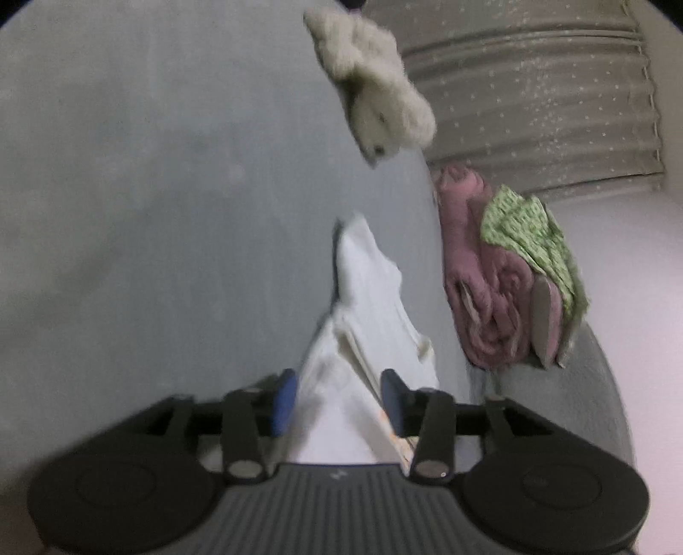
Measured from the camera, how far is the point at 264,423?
9.0 cm

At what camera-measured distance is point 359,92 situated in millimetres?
372

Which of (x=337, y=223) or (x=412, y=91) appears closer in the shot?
(x=337, y=223)

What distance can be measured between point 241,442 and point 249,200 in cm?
12.7

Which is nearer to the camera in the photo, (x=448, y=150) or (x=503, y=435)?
(x=503, y=435)

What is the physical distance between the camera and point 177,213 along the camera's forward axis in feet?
0.374

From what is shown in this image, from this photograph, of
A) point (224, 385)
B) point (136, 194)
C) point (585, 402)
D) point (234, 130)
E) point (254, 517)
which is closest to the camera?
point (254, 517)

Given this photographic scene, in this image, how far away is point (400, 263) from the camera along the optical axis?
0.451m

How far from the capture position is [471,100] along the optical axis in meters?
1.702

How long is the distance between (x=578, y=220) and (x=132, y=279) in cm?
254.7

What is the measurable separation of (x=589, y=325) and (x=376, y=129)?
1409 mm

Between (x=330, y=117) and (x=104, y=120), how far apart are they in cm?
27.0

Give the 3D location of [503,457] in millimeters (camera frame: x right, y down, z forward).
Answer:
(37, 35, 58)

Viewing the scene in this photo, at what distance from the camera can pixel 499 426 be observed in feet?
0.240

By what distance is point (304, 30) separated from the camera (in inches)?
11.26

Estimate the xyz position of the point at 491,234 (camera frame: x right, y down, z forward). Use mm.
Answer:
(493, -218, 935)

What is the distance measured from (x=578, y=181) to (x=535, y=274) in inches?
66.35

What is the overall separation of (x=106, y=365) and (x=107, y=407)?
0.042 ft

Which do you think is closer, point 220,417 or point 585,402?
point 220,417

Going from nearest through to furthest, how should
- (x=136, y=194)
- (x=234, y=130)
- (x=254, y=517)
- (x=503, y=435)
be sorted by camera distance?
(x=254, y=517) < (x=503, y=435) < (x=136, y=194) < (x=234, y=130)

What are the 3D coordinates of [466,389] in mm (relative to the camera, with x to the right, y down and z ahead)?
(416, 287, 955)

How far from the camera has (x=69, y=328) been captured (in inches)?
2.66

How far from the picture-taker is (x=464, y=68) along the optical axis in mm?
1559
